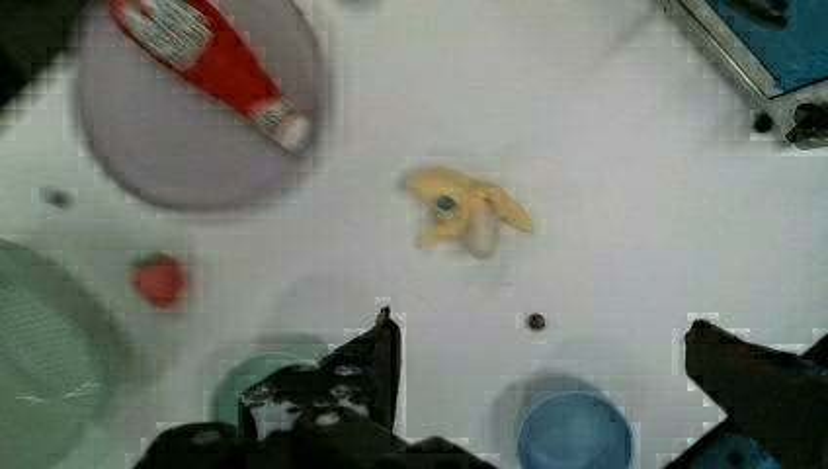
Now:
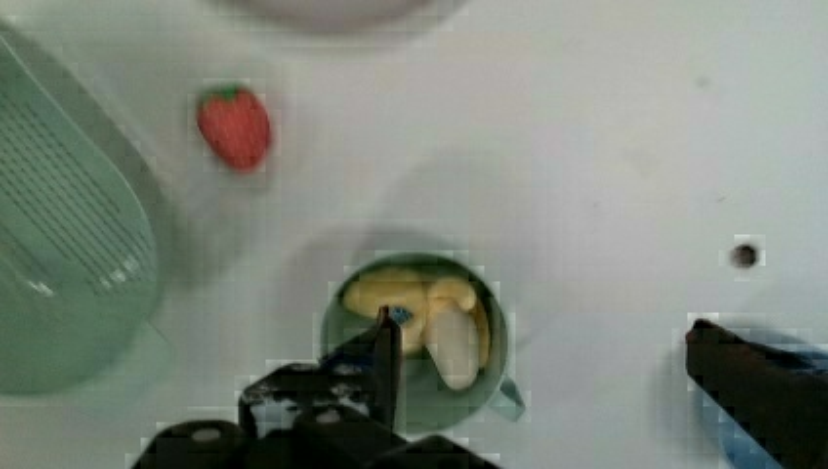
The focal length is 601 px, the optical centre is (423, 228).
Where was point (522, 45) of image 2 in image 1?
out of view
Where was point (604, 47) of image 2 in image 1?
out of view
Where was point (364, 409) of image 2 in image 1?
on the gripper
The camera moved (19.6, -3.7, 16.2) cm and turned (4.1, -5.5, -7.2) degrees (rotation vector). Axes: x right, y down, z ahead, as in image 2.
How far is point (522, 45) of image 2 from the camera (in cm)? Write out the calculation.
In image 1: out of view, so can't triangulate
Estimated depth ≈ 45.4 cm
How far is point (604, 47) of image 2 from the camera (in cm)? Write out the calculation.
In image 1: out of view, so can't triangulate
Estimated depth ≈ 45.6 cm
